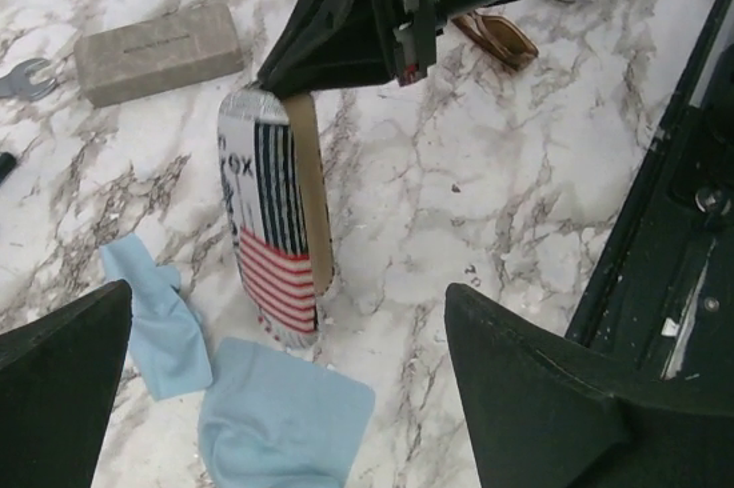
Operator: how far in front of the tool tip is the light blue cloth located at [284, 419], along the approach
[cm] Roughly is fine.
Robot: About 7 cm along the axis.
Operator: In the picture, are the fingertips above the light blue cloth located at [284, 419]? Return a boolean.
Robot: True.
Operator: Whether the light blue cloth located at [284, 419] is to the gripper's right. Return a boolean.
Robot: False
